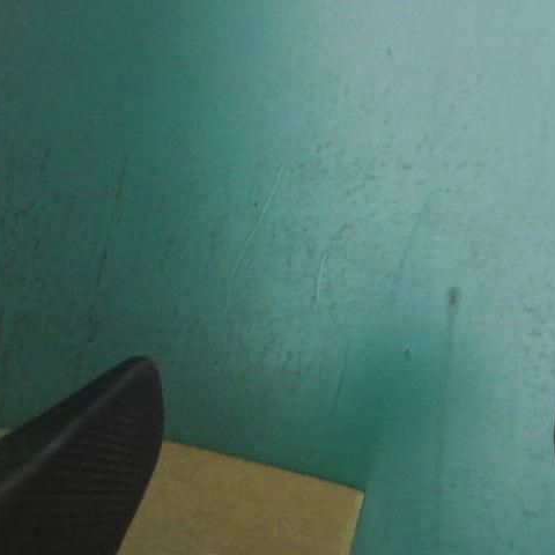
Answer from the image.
In the gripper's forward direction, the gap from the tips to the box at pixel (242, 503) measures 123 mm.
From the hand's current position, the box at pixel (242, 503) is to the left.
